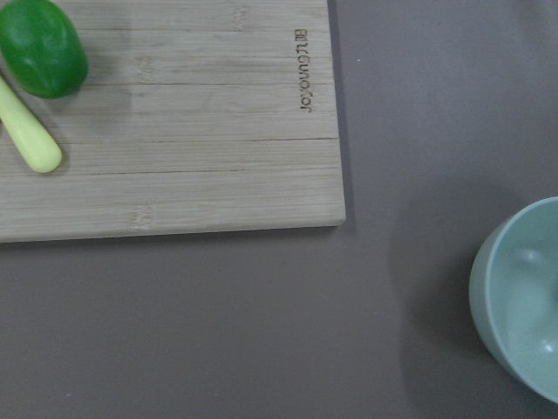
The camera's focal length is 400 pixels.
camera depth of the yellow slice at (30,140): 26.8 centimeters
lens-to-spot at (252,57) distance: 31.1 centimeters
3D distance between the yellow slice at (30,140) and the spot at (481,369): 35.9 centimeters
